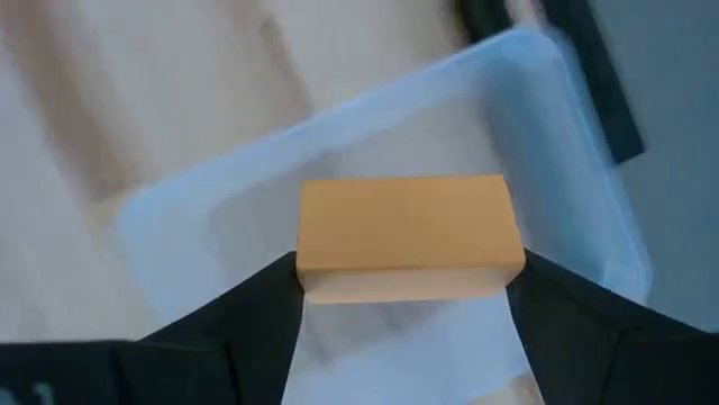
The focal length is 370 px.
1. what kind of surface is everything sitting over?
It's a pale surface that looks like light wood.
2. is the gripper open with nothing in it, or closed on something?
It's closed on something, with an object held between its two fingers.
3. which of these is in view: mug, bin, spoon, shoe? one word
Bin
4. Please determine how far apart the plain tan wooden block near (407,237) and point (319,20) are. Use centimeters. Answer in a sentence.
It's about 14.4 cm.
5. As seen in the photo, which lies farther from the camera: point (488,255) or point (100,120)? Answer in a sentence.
Point (100,120) lies farther out.
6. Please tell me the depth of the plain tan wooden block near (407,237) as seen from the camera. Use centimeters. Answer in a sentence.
The camera is 10.4 cm from the plain tan wooden block near (407,237).
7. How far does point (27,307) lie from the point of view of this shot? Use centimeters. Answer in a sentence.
Its depth is about 19.0 cm.
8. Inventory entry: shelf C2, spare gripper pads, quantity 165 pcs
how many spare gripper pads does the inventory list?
The inventory lists 165 pcs of spare gripper pads.
